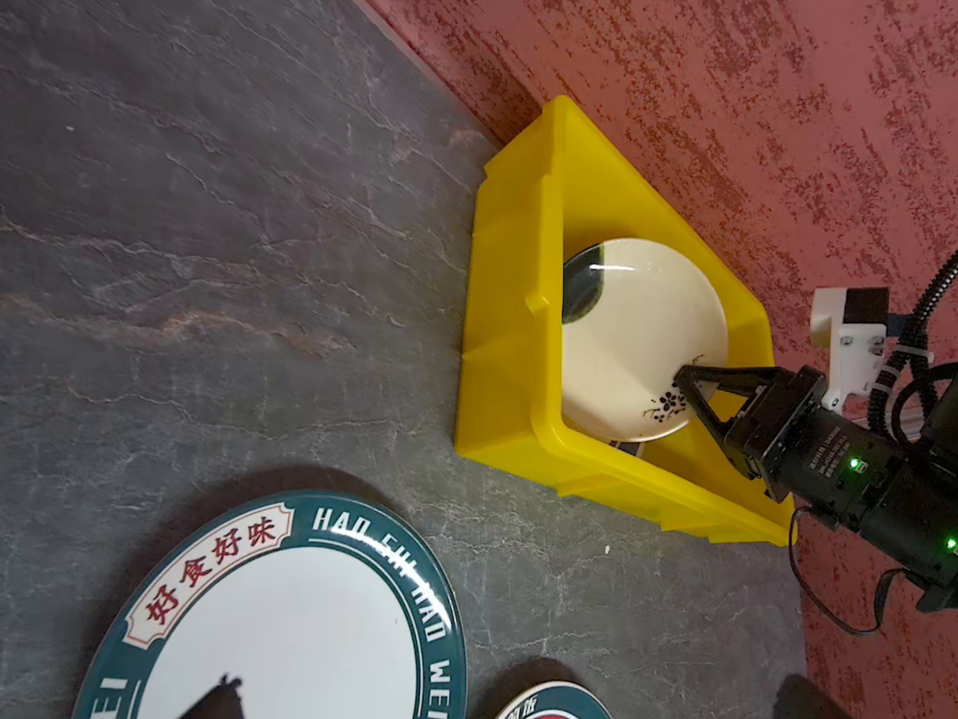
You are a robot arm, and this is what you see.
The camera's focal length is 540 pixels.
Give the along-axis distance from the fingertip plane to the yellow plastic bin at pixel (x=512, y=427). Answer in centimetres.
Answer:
21
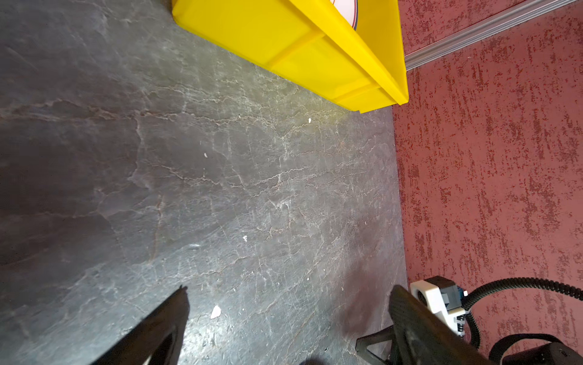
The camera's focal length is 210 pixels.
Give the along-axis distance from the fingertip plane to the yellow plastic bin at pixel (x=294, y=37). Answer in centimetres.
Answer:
15
